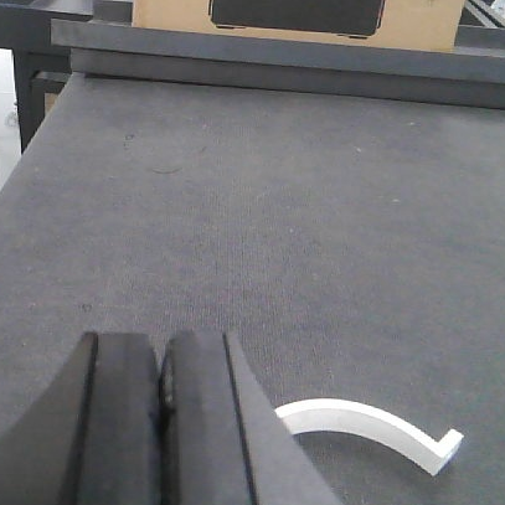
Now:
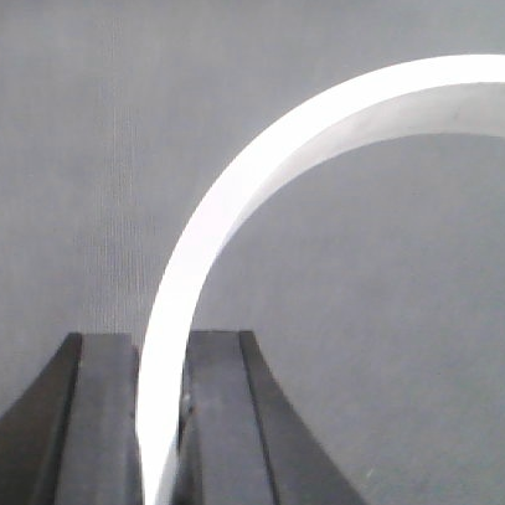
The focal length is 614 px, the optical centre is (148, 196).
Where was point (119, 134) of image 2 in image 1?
[223, 227]
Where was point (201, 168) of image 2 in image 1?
[292, 261]
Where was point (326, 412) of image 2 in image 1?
[394, 460]
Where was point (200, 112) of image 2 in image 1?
[292, 219]
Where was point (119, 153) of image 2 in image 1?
[223, 241]
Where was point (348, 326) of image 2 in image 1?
[416, 399]
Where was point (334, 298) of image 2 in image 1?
[405, 375]
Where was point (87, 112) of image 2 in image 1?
[197, 207]
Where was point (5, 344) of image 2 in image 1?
hidden
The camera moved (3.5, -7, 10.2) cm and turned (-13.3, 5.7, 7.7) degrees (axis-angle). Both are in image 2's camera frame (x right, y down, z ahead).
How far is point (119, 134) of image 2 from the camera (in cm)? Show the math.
Same point in image 1: (223, 227)
Lens distortion: small
Corrected for the turn = (223, 227) rotated by (13.3, -5.7, -7.7) degrees = (156, 77)
Disparity in y = 77 - 134 = -57 px
Pixels from centre = 77 - 196 = -119 px
Depth = (focal length * move down - pixels from centre * move ahead) / disparity = (614 * (-7) - (-119) * 10.2) / (-57) = (-4298 - (-1213.8)) / (-57) = -3084.2 / (-57) = 54.1 cm
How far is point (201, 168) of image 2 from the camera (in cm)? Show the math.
Same point in image 1: (292, 261)
Lens distortion: small
Corrected for the turn = (292, 261) rotated by (13.3, -5.7, -7.7) degrees = (227, 103)
Disparity in y = 103 - 168 = -65 px
Pixels from centre = 103 - 196 = -93 px
Depth = (focal length * move down - pixels from centre * move ahead) / disparity = (614 * (-7) - (-93) * 10.2) / (-65) = (-4298 - (-948.6)) / (-65) = -3349.4 / (-65) = 51.5 cm
